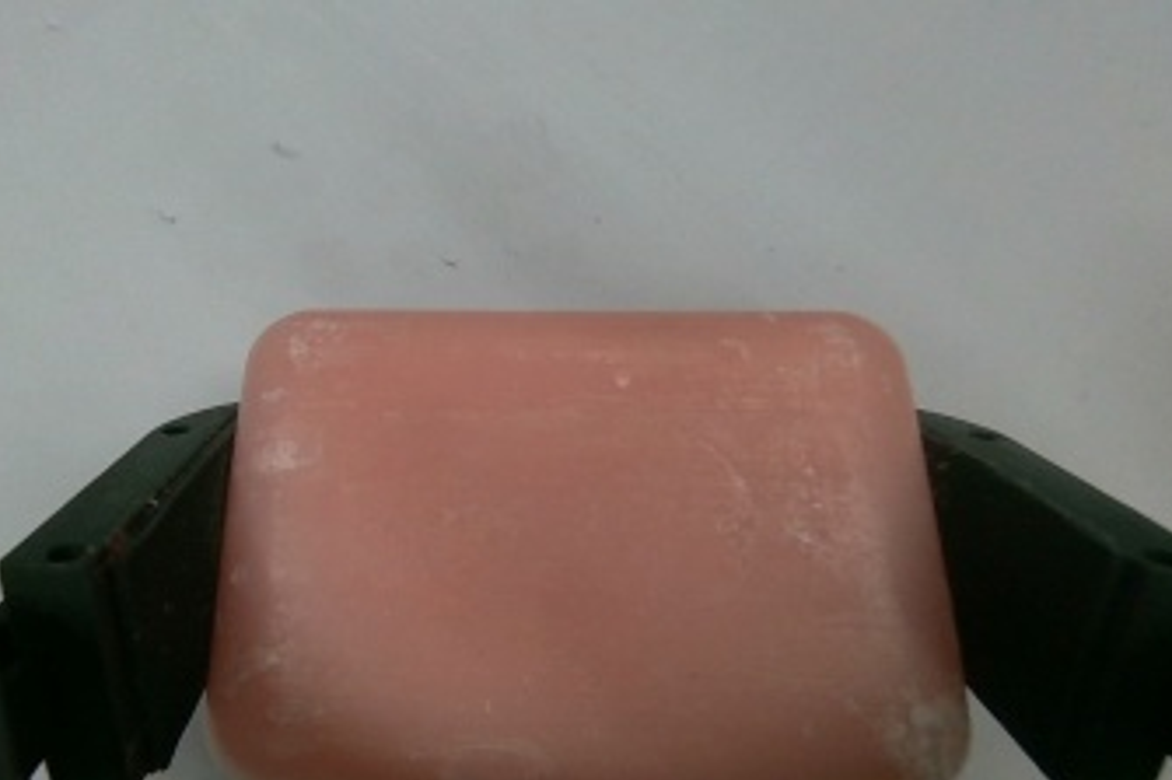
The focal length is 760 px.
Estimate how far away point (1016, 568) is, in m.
0.074
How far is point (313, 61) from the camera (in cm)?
14.1
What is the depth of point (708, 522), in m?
0.077
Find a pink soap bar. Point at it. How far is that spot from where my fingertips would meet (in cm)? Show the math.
Where the fingertips would meet: pixel (562, 477), depth ≈ 11.2 cm
Pink soap bar: pixel (582, 585), depth ≈ 7.6 cm
Forward = object depth − fingertip depth = 7.6 − 11.2 = -3.6 cm
Right of the fingertips ≈ -0.1 cm
Down from the fingertips ≈ 0.8 cm
Straight-line distance = √(forward² + right² + down²) = √((-3.6)² + (-0.1)² + 0.8²) = 3.7 cm
